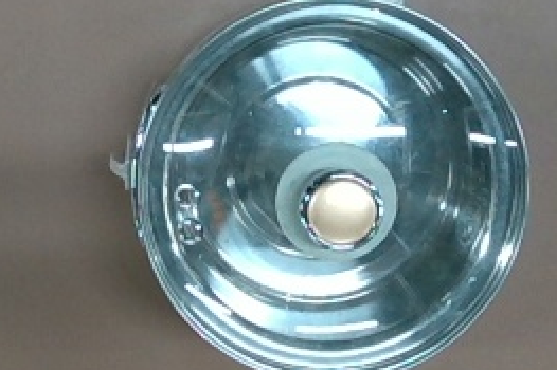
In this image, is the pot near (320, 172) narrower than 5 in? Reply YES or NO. NO
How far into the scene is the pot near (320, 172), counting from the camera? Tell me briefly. From the lens, the pot near (320, 172) is about 18.2 in away.
